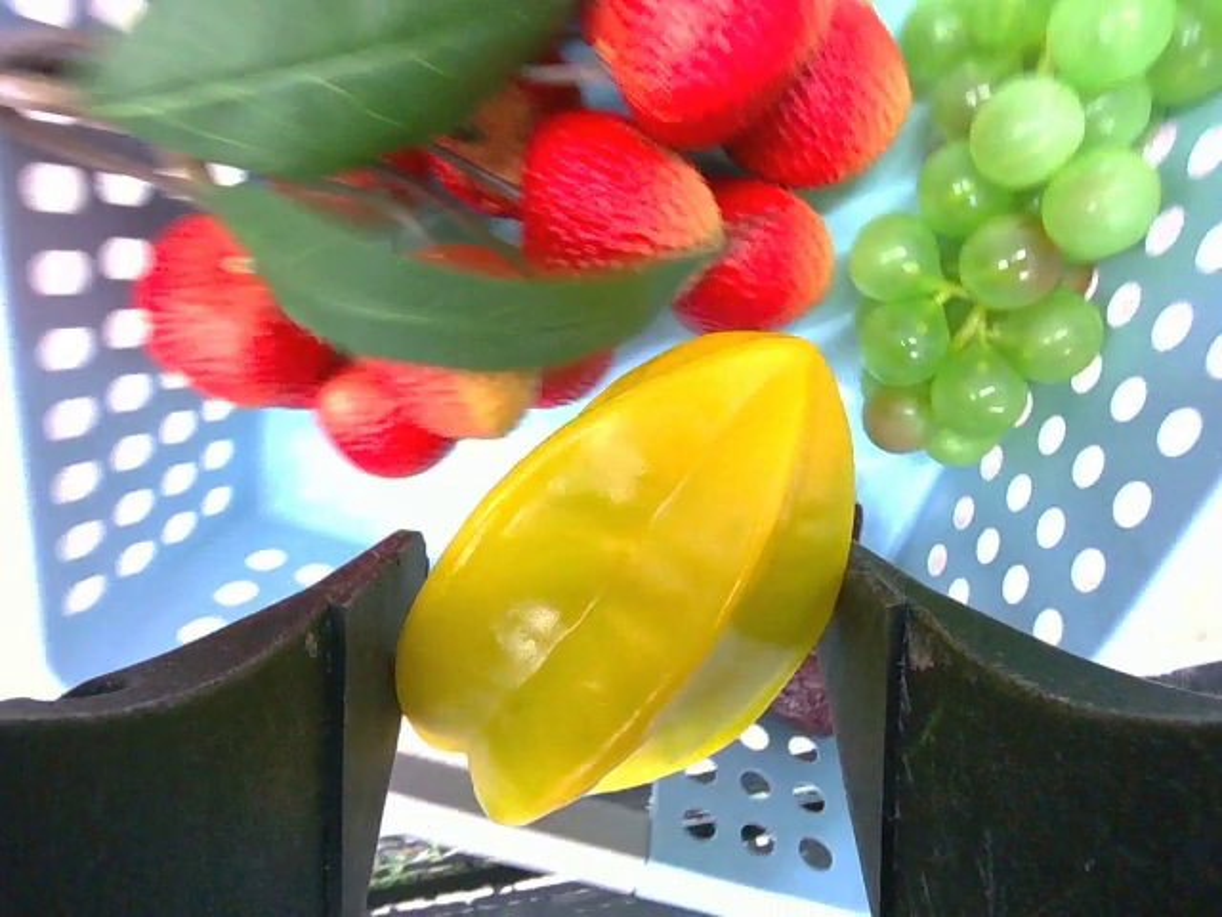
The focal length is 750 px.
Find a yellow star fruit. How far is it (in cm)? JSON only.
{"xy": [652, 556], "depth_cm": 10.0}
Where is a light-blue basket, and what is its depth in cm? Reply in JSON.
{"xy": [174, 572], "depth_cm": 19.1}
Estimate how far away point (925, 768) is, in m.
0.10
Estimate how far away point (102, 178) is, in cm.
13.4
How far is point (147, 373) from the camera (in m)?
0.16
